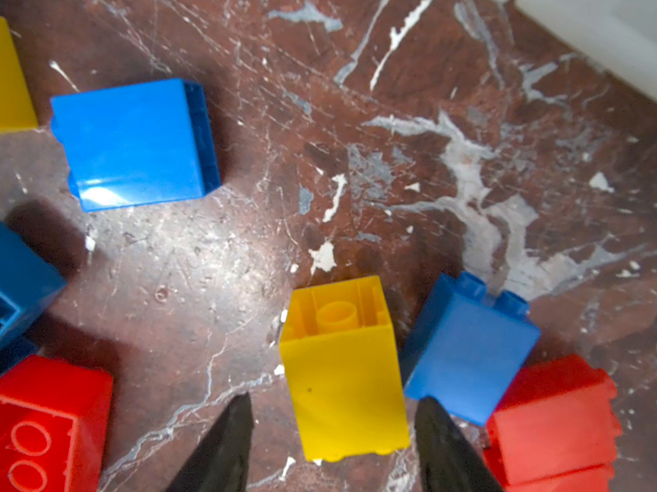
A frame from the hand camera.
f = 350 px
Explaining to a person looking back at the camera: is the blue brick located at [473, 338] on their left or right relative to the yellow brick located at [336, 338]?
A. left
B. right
A
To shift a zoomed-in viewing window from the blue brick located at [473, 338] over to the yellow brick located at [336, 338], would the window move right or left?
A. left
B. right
A
